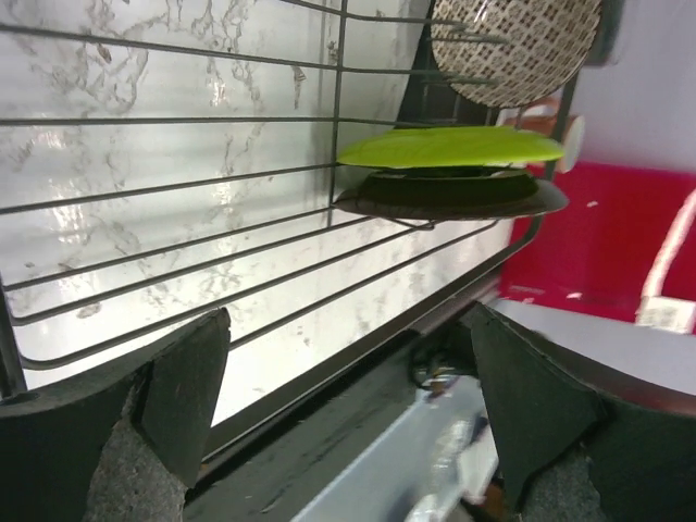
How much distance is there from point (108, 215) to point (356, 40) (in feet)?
0.673

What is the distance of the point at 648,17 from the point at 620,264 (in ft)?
1.193

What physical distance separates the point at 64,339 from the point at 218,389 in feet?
0.400

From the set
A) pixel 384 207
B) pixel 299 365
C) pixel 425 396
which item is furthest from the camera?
pixel 425 396

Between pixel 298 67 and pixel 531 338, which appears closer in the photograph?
pixel 531 338

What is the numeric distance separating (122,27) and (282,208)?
13.7 cm

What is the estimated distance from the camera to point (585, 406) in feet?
0.247

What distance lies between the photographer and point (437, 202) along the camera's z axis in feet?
0.799

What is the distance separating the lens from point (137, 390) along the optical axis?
0.085 m

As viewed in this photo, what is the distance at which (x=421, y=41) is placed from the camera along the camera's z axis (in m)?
0.360

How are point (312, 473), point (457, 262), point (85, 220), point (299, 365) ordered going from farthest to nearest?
point (457, 262)
point (312, 473)
point (299, 365)
point (85, 220)

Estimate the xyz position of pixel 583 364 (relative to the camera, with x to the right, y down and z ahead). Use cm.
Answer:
(5.0, 2.2, 9.2)

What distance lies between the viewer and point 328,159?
12.45 inches

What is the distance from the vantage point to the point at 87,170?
7.55 inches

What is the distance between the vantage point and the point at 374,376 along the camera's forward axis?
1.554 feet

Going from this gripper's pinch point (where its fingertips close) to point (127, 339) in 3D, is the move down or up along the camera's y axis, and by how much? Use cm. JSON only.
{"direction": "down", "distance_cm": 2.4}

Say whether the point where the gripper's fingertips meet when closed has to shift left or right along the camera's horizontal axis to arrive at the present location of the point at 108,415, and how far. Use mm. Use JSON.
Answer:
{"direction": "left", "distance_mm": 43}

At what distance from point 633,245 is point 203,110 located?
0.673 m

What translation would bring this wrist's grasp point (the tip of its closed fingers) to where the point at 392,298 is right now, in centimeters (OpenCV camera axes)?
(4.2, 2.0, 30.9)

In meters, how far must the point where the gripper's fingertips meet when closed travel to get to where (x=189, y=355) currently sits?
0.056

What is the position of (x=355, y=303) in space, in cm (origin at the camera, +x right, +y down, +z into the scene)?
(0.1, 3.9, 40.4)

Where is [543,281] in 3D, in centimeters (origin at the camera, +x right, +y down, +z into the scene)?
(32.0, 3.1, 72.0)

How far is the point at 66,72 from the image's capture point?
175mm

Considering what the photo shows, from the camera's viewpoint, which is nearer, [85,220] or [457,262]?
[85,220]

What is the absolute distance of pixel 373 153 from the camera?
0.259m

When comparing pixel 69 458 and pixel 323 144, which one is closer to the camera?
pixel 69 458

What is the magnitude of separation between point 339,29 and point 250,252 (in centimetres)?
16.2
